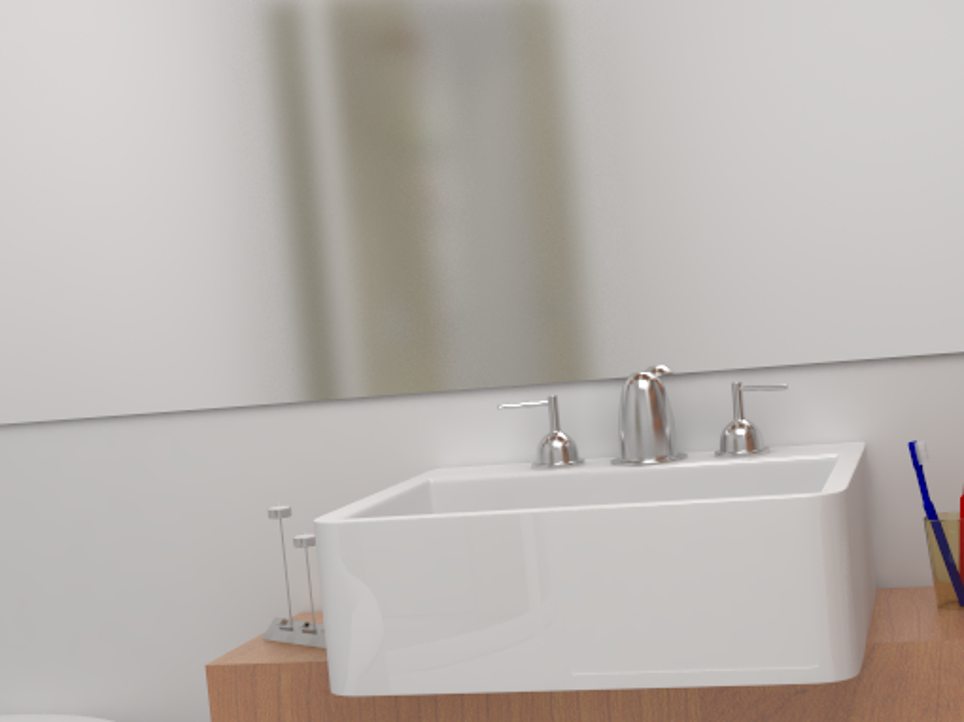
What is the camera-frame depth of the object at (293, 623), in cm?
241.7
